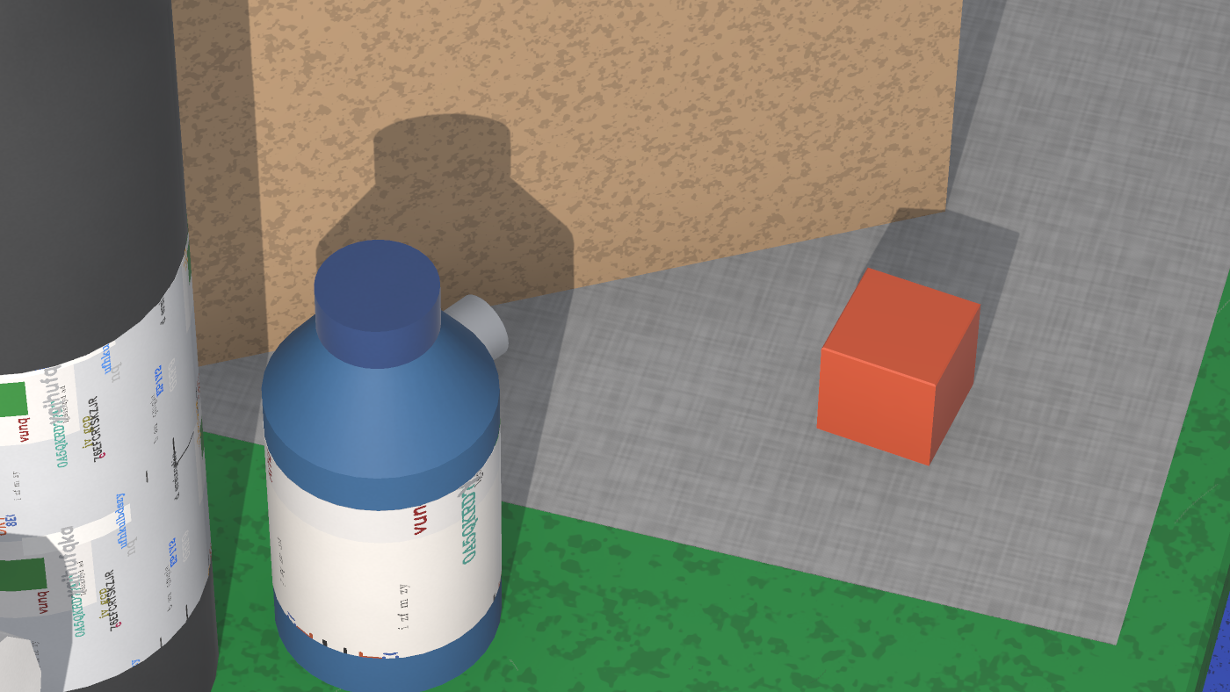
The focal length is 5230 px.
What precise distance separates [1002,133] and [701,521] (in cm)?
16.5

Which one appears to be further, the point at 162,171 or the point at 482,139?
the point at 482,139

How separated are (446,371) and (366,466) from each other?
30mm

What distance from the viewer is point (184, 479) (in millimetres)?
1240

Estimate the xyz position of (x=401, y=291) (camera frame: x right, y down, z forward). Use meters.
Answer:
(-0.050, -0.013, 1.239)

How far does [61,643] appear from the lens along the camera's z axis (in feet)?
4.082

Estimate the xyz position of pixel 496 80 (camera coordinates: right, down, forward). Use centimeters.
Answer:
(-3.0, -6.8, 133.7)

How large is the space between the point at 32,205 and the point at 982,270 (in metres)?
0.355

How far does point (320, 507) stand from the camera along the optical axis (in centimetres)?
126.1

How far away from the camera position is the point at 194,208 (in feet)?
4.393

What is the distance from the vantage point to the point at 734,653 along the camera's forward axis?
1.319 metres

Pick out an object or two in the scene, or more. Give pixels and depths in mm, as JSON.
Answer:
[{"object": "block", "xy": [898, 366], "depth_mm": 1343}]

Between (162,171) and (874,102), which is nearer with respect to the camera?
(162,171)

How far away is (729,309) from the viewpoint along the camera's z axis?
1399 millimetres

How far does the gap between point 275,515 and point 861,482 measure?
0.542 ft

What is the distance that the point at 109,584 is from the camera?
4.056 feet

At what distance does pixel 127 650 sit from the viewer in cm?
125.8
